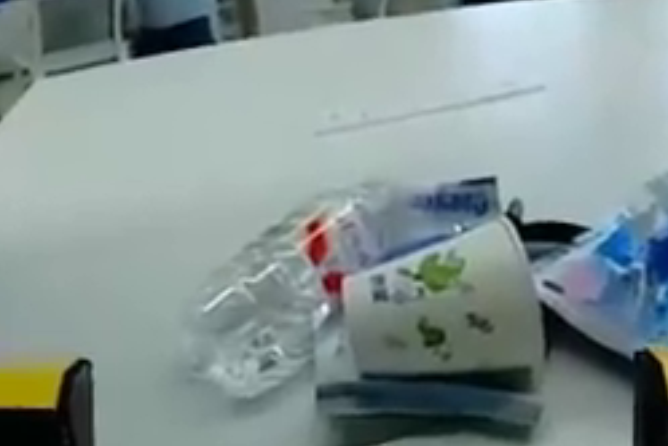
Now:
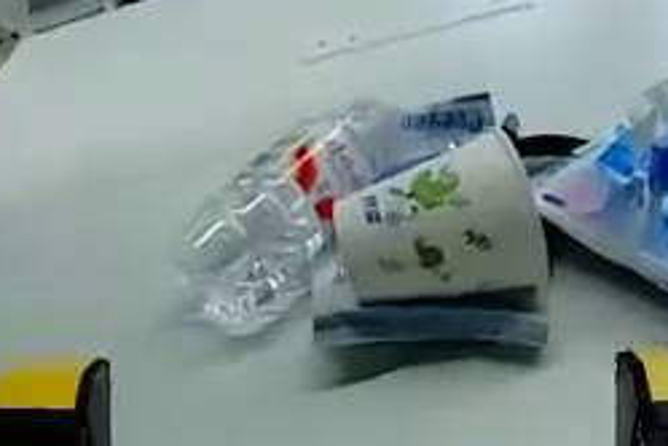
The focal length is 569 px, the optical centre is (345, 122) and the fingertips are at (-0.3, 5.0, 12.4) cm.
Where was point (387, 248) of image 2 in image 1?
[392, 326]
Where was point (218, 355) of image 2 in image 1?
[222, 415]
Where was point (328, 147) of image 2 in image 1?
[338, 224]
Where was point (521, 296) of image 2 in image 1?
[517, 377]
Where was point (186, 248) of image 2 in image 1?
[194, 311]
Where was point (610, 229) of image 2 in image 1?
[606, 317]
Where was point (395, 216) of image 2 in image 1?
[402, 296]
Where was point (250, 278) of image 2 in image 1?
[256, 344]
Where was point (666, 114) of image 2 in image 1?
[666, 206]
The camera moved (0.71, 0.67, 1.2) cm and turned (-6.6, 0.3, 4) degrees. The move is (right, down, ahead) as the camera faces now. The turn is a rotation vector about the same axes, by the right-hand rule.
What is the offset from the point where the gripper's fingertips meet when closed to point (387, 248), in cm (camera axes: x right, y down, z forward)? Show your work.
In image 1: (392, 326)
Lens distortion: too large to triangulate
Depth by eye ≈ 23.0 cm
Right of the camera = (x − centre x) × depth ÷ focal length = (387 − 345) × 23.0 ÷ 569 = 1.7 cm
Down from the camera = (y − centre y) × depth ÷ focal length = (248 − 122) × 23.0 ÷ 569 = 5.1 cm
From the fingertips = (right, down, depth) − fingertips = (1.7, 5.1, 23.0) − (-0.3, 5.0, 12.4) = (2.0, 0.1, 10.6) cm
Between the fingers? no
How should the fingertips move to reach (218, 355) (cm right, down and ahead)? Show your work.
In image 1: (222, 415)
Lens distortion: too large to triangulate
Depth by eye ≈ 25.6 cm
Right of the camera ≈ -6.2 cm
Down from the camera ≈ 11.4 cm
From the fingertips = (right, down, depth) − fingertips = (-6.2, 11.4, 25.6) − (-0.3, 5.0, 12.4) = (-5.9, 6.4, 13.2) cm
Between the fingers? no
